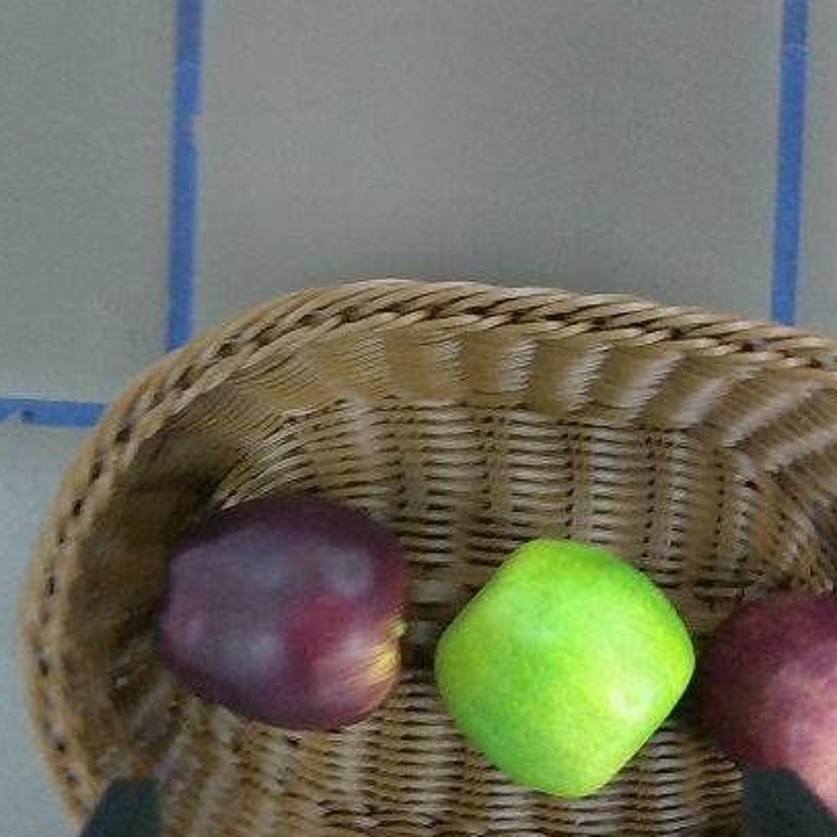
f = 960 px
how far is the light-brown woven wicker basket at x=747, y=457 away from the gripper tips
Distance from the claw tips to the light-brown woven wicker basket at x=747, y=457 is estimated at 250 mm.
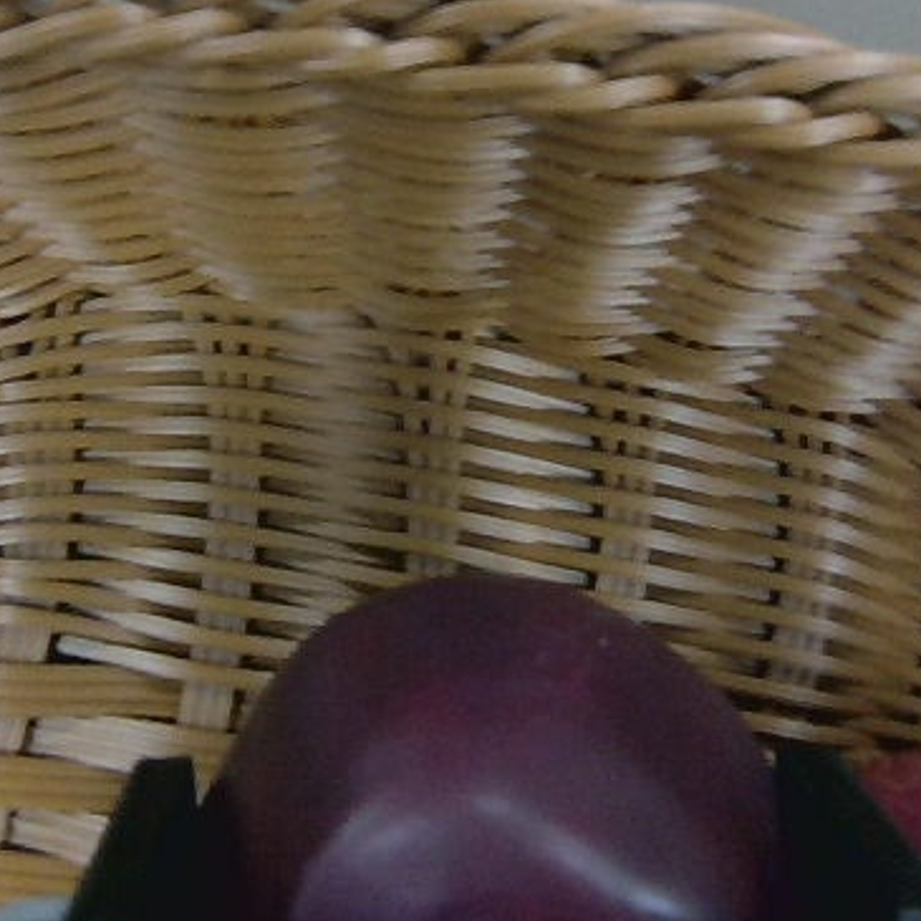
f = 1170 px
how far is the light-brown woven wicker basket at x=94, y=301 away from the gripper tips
Distance from the claw tips to the light-brown woven wicker basket at x=94, y=301 is estimated at 98 mm.
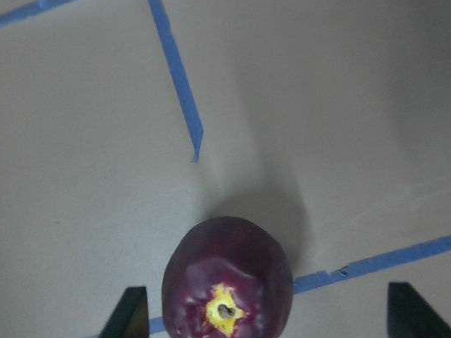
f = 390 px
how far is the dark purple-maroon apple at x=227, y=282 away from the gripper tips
Distance from the claw tips to the dark purple-maroon apple at x=227, y=282 is estimated at 49 mm.
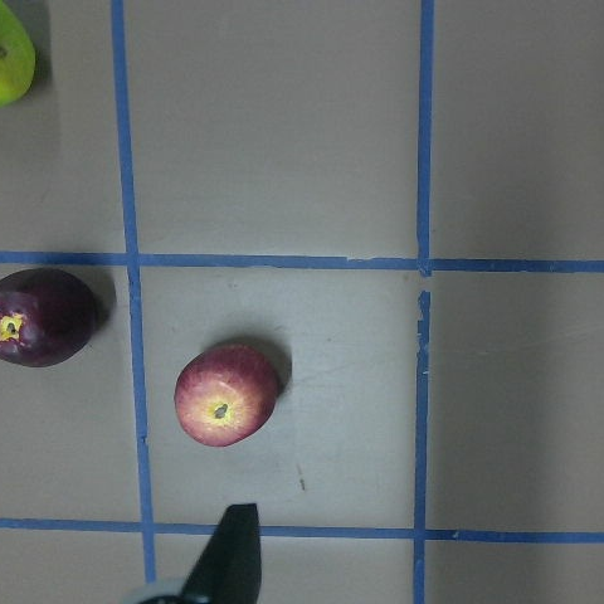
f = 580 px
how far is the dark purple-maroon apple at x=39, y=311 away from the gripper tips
Distance from the claw tips to the dark purple-maroon apple at x=39, y=311 is estimated at 372 mm.
